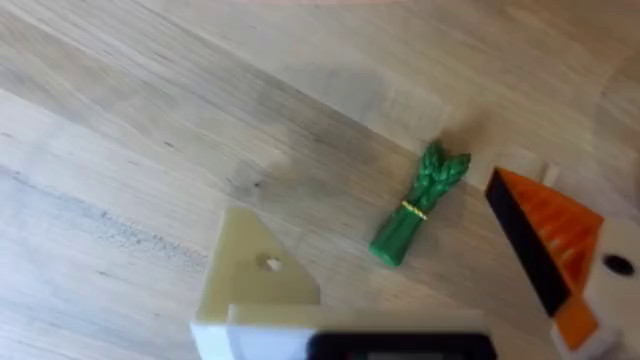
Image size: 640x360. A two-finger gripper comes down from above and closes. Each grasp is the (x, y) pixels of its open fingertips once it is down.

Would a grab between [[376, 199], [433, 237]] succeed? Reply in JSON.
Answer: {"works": true}

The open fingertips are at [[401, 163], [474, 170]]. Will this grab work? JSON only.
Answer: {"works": true}

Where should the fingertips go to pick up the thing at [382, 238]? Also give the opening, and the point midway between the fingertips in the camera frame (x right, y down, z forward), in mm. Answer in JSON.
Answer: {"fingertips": [[392, 198], [429, 221]], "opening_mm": 36, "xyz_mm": [75, 21, 290]}

